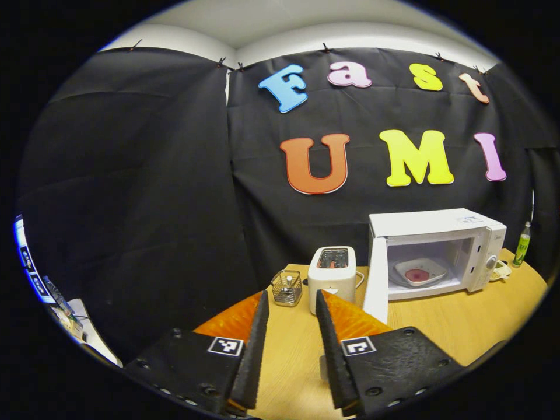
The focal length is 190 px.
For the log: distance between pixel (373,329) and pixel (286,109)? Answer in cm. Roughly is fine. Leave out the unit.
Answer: 94
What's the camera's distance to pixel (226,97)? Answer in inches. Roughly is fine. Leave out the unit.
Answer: 32
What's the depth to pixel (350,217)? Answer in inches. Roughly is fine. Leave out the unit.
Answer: 29
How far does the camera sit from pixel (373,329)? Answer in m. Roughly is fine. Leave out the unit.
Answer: 0.07
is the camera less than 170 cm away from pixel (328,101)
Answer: Yes
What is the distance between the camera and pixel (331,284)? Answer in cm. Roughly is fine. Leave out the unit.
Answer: 39
